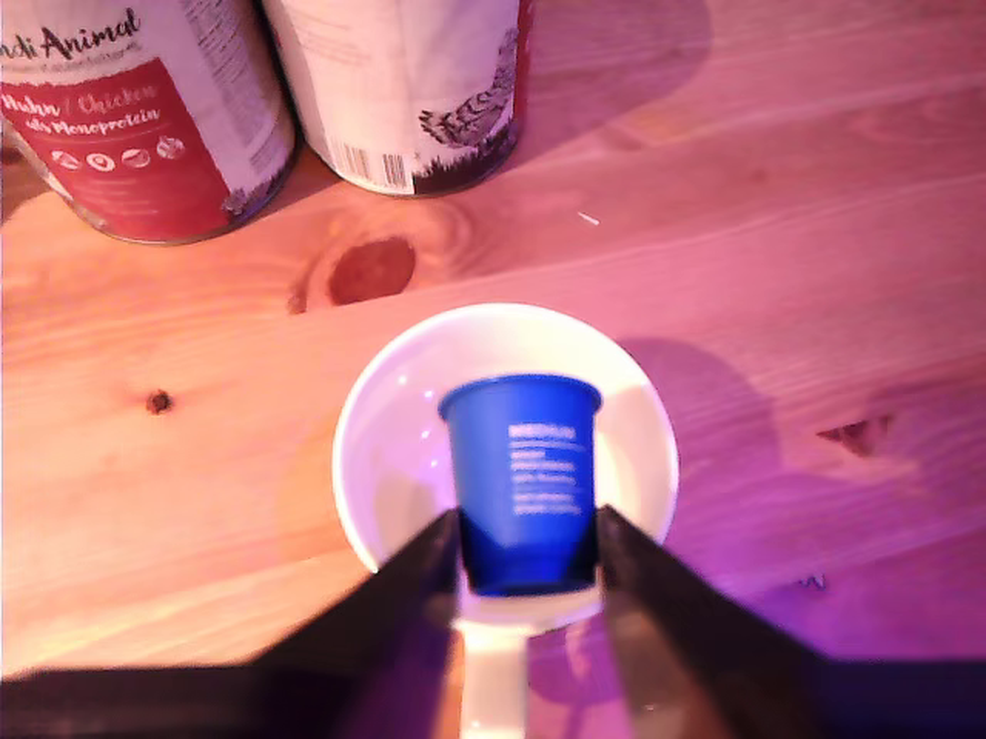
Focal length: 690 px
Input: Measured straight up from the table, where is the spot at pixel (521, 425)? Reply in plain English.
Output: Measured up from the table, the spot at pixel (521, 425) is at 12.7 cm.
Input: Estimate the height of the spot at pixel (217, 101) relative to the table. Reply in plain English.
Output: The spot at pixel (217, 101) is 6.2 cm above the table.
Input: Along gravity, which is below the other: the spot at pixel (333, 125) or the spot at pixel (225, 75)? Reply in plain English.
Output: Of the spot at pixel (333, 125) and the spot at pixel (225, 75), the spot at pixel (333, 125) is lower.
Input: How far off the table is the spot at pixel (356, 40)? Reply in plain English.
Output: Measured up from the table, the spot at pixel (356, 40) is at 8.4 cm.
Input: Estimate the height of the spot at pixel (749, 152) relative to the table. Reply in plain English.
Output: Relative to the table, the height of the spot at pixel (749, 152) is 0.0 cm.
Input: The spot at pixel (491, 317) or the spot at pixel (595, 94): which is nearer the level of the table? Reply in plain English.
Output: The one that's lower is the spot at pixel (595, 94).
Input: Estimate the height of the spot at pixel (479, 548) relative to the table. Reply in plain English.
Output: The spot at pixel (479, 548) is 11.8 cm above the table.
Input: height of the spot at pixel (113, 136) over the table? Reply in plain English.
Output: Measured up from the table, the spot at pixel (113, 136) is at 6.4 cm.
